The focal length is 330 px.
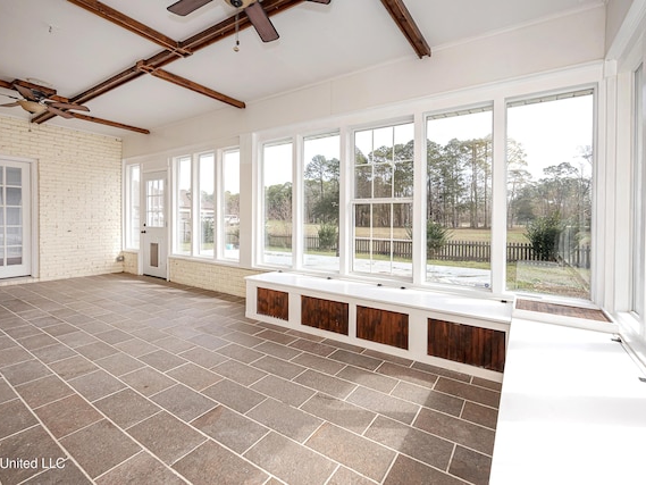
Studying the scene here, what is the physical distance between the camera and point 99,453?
1.76 metres

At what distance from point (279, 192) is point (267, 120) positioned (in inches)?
41.9

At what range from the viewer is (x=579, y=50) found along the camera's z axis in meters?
2.70

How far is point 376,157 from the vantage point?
13.2 feet

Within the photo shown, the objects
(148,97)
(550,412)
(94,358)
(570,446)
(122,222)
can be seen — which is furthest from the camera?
(122,222)

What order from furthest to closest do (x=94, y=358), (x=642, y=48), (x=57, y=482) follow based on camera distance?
(x=94, y=358), (x=642, y=48), (x=57, y=482)

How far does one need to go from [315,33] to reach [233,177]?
2974 mm

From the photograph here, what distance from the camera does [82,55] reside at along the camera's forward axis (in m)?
3.75

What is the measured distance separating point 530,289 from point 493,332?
88 cm

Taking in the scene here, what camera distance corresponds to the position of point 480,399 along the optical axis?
90.3 inches

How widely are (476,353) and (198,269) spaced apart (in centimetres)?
495

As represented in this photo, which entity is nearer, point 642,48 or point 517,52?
point 642,48

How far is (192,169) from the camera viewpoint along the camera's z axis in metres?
6.10

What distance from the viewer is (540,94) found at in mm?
2993

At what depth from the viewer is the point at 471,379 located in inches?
102

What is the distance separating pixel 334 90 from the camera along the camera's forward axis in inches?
163

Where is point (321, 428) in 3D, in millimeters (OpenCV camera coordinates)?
(-5, 1130, 1977)

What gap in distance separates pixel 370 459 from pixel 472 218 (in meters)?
2.54

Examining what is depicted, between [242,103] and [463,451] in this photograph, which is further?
[242,103]

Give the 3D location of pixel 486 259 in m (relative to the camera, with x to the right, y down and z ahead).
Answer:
(1.69, 0.17, 3.32)

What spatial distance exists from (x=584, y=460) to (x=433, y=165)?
308 cm

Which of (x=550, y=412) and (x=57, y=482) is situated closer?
(x=550, y=412)

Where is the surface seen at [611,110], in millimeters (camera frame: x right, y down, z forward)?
(2326, -1062, 2570)
